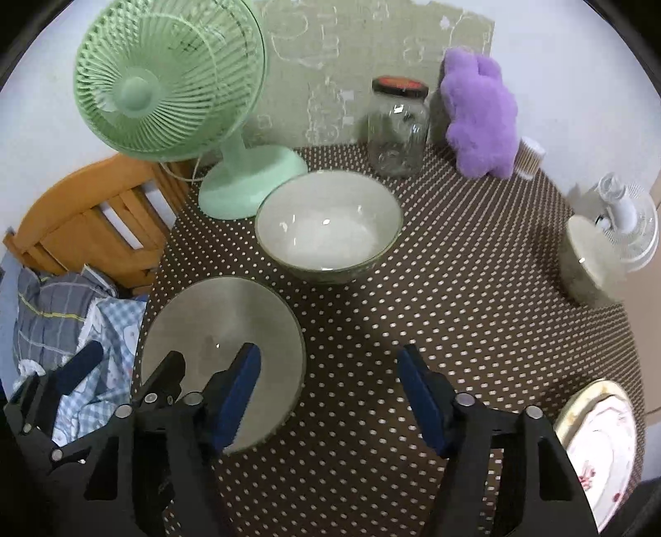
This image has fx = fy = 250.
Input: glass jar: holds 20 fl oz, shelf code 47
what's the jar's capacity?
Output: 20 fl oz
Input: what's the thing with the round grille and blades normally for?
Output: blowing air to cool people
Input: When you look at this picture and think about how far things are from the camera, which would you say is nearer, the spot at pixel (350,269) or the purple plush toy at (479,116)?
Output: the spot at pixel (350,269)
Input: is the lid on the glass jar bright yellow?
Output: No, the jar's lid is red and black.
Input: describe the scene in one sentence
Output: Two black grippers with blue pads reach over a table with a dotted brown cloth, holding bowls, plates, a glass jar, a purple toy and a green fan.
